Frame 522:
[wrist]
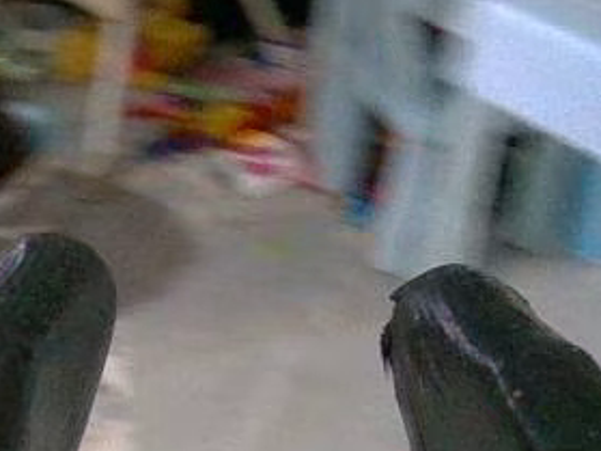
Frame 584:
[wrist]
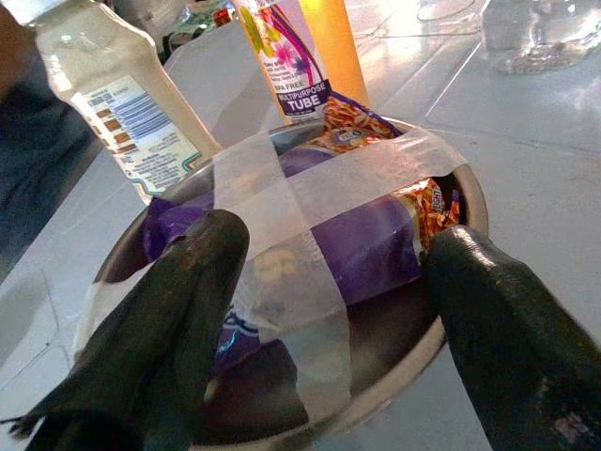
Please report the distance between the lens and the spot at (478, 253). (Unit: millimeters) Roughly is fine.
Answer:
77mm
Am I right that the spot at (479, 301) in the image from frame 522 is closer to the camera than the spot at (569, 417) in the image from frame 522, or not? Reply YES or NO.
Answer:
NO
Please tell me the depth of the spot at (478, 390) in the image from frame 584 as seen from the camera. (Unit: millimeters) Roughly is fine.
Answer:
73mm
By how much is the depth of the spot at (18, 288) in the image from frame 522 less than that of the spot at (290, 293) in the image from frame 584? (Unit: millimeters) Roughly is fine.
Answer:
38mm
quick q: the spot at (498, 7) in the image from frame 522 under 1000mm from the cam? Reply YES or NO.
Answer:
YES
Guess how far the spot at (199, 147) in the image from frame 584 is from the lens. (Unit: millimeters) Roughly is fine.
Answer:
208mm
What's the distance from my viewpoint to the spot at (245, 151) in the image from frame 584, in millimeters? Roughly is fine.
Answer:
185mm
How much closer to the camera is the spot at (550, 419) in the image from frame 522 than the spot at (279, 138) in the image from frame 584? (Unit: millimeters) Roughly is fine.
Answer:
114mm
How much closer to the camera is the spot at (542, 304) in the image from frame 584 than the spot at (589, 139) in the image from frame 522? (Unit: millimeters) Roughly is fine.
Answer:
319mm
